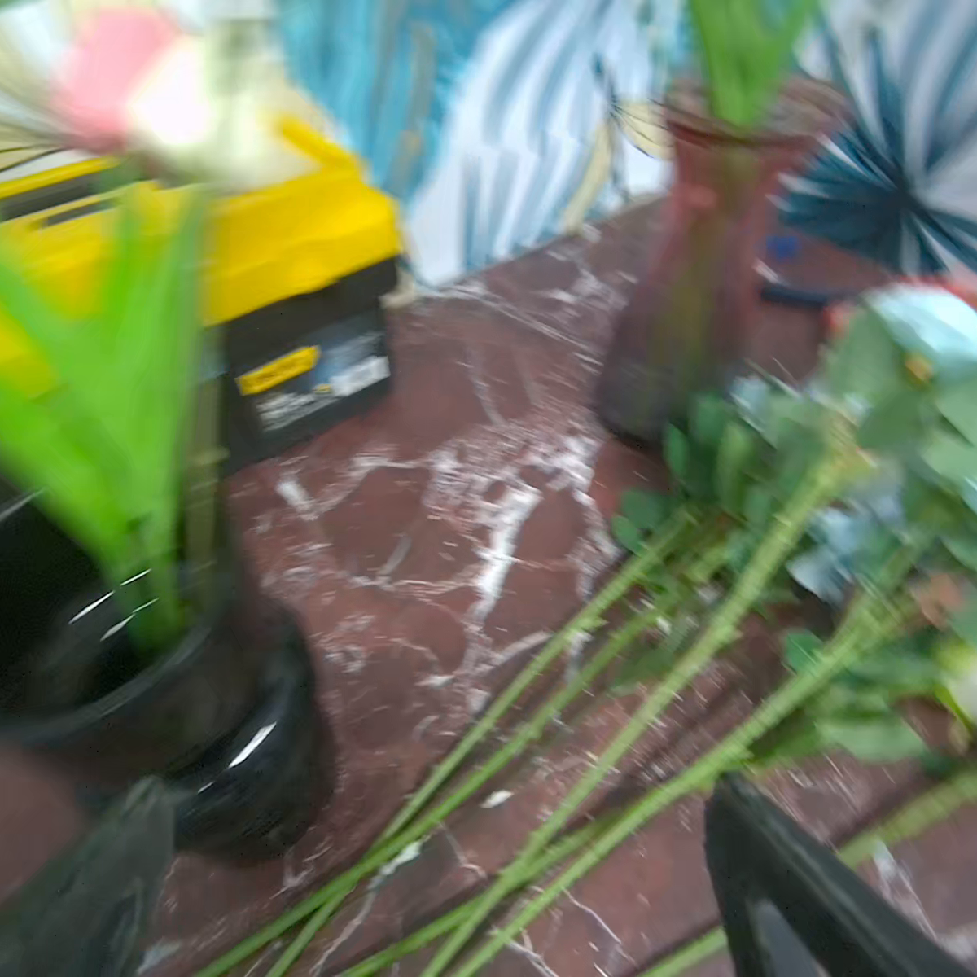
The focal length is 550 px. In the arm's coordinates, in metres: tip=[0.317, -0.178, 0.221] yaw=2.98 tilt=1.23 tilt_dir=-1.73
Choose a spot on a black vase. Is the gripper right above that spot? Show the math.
Black vase: pixel (64, 643)
Going straight down, the gripper lands at: (437, 950)
Gap right in the picture ≈ -0.135 m
Gap up in the picture ≈ 0.069 m
Picture right, in the arm's axes = (cos(yaw), sin(yaw)) = (cos(2.98), sin(2.98)) = (-0.987, 0.161)
Picture up, in the arm's axes = (-sin(yaw), cos(yaw)) = (-0.161, -0.987)
Move = gap right · picture right + gap up · picture up = -0.135 · (-0.987, 0.161) + 0.069 · (-0.161, -0.987) = (0.122, -0.090) m
Target = tip + move = (0.317, -0.178) + (0.122, -0.090) = (0.439, -0.268) m
Length of the move = √(0.122² + (-0.090)²) = 0.152 m
Lined up (within 0.02 m)? 0.152 ≥ 0.02, so no
